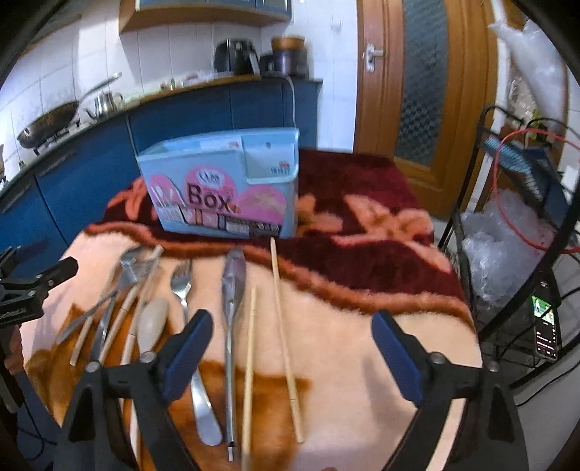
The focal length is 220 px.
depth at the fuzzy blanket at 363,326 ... 16.3 cm
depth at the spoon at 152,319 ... 16.1 cm
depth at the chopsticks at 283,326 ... 16.4 cm
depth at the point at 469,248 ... 27.8 cm
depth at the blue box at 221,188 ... 21.0 cm
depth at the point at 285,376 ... 13.7 cm
